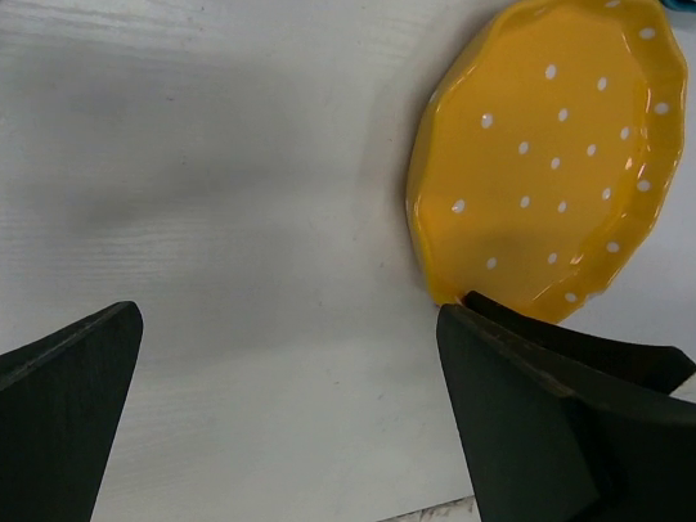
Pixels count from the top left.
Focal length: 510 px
Quick one: lateral offset from the jaws to the orange-yellow plate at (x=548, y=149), in cm? Reply in plain English.
Answer:
My estimate is 13.8 cm right.
Measured only along the gripper's pointing direction, how far away from the fingertips is the orange-yellow plate, in cm? Reply in plain English.
Answer:
13.9 cm from the fingertips.
